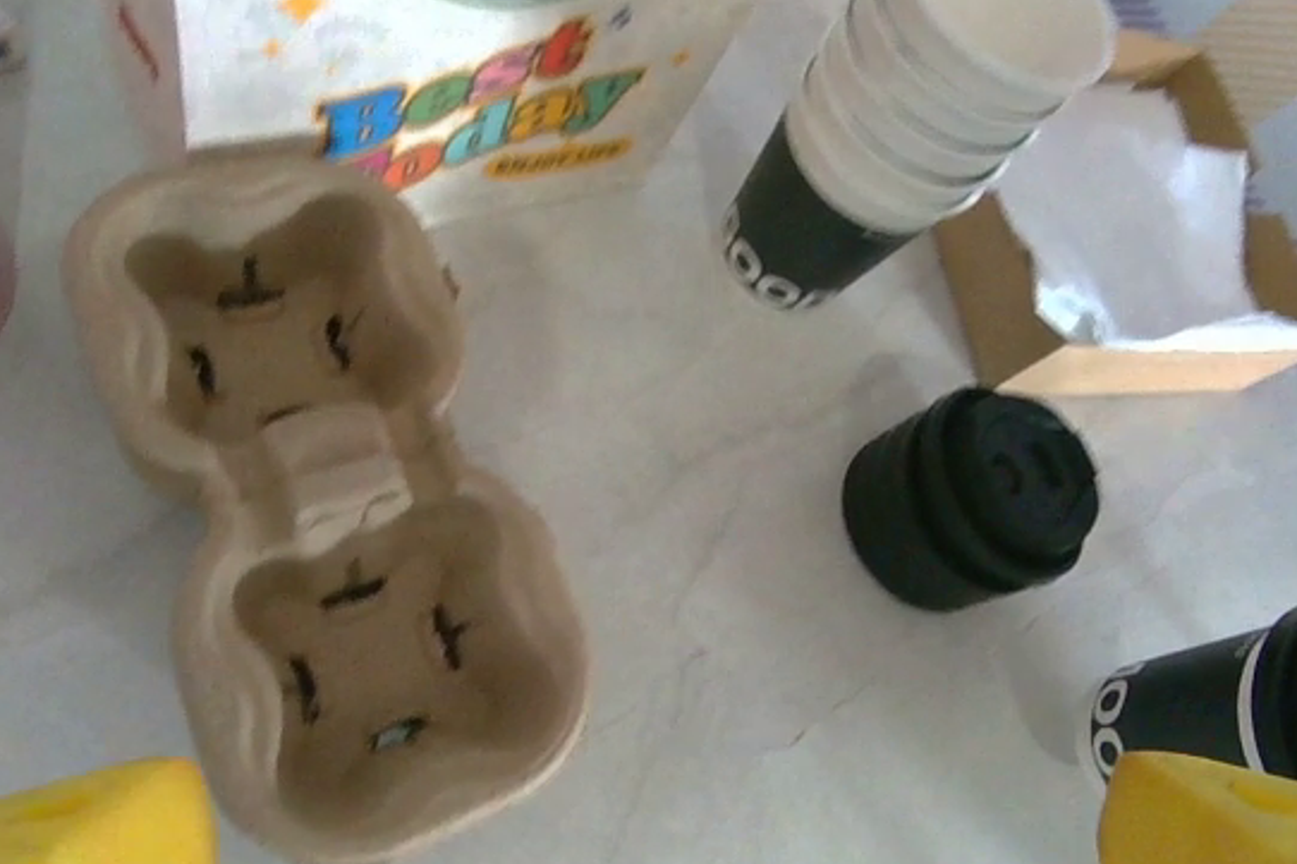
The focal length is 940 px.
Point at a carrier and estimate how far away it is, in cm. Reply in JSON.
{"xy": [352, 477], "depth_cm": 27.6}
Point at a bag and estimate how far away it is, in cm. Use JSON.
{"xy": [472, 20], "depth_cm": 29.8}
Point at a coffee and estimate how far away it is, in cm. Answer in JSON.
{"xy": [1247, 702], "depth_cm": 30.1}
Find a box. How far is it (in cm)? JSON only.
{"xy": [1140, 262], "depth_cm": 53.0}
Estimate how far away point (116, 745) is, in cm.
29.8
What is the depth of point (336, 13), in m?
0.269
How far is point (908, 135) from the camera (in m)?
0.331
